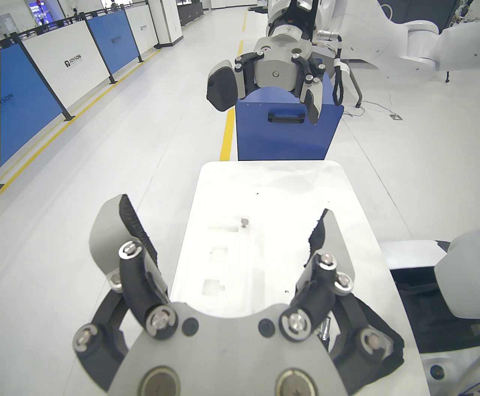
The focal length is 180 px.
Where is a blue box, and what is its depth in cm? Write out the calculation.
Pixel: (285, 132)
Edges: (236, 121), (341, 116)
Span in pixels = √((341 - 236)² + (121 - 116)²) = 105 px
Real span ≈ 40.7 cm
Distance = focal length × real span / span in pixels = 180 × 40.7 / 105 = 69.8 cm
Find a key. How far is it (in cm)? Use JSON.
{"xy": [244, 222], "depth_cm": 55.5}
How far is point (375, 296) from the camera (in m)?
0.43
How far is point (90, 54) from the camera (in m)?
2.89
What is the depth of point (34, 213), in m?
1.52
